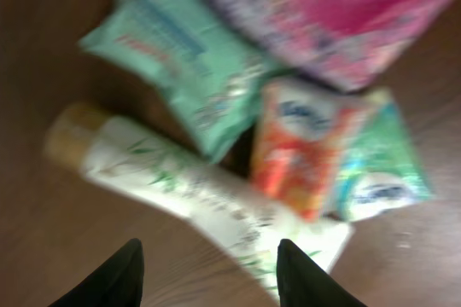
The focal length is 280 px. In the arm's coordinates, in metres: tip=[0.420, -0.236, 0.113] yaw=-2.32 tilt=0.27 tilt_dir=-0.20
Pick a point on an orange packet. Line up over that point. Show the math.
Orange packet: pixel (312, 119)
Where the gripper would land: (226, 181)
Gap right in the image ≈ 0.046 m
Gap up in the image ≈ 0.041 m
Image right, in the arm's axes = (cos(yaw), sin(yaw)) = (cos(-2.32), sin(-2.32)) = (-0.681, -0.732)
Image up, in the arm's axes = (-sin(yaw), cos(yaw)) = (0.732, -0.681)
Move = gap right × image right + gap up × image up = 0.046 × (-0.681, -0.732) + 0.041 × (0.732, -0.681) = (-0.001, -0.062) m
New position = tip + move = (0.420, -0.236) + (-0.001, -0.062) = (0.419, -0.298) m
Distance to move = √((-0.001)² + (-0.062)²) = 0.062 m
Lined up before moving (within 0.02 m)? 0.062 ≥ 0.02, so no
